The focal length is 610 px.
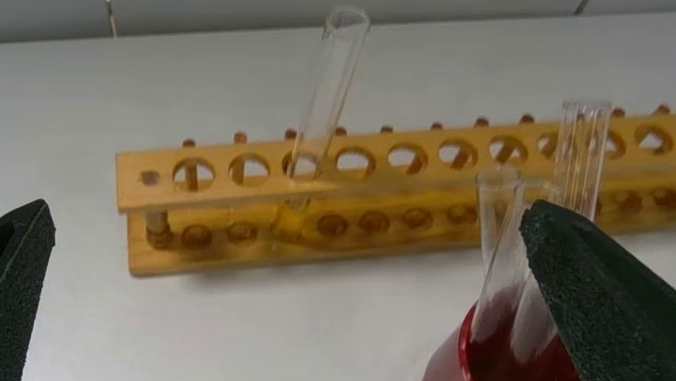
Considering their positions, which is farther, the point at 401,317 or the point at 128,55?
the point at 128,55

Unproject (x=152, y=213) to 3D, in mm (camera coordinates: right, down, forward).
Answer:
(-107, 13, 338)

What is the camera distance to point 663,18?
0.603 meters

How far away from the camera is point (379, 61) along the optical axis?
1.697ft

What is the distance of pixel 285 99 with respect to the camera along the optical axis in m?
0.479

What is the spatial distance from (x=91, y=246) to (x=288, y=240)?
0.428 ft

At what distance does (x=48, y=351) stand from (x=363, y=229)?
0.703 ft

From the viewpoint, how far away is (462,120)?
49.5cm

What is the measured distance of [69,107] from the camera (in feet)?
1.450

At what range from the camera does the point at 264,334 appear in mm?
369

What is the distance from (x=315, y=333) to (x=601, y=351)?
0.933 ft

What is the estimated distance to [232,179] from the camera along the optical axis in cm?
33.3

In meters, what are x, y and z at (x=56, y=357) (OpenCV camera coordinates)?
(-0.168, 0.100, 0.337)

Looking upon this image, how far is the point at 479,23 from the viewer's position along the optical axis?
0.563m

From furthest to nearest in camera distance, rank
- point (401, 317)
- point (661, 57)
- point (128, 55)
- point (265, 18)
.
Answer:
point (661, 57) → point (265, 18) → point (128, 55) → point (401, 317)

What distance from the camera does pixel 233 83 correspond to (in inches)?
18.91

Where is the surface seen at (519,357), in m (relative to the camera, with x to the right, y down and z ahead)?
(0.080, 0.075, 0.281)

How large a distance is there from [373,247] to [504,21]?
27.5 centimetres

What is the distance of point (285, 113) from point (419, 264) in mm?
154

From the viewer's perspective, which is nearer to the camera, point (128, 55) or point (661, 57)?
point (128, 55)

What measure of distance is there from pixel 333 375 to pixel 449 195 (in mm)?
150

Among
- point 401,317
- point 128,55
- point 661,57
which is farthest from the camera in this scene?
point 661,57
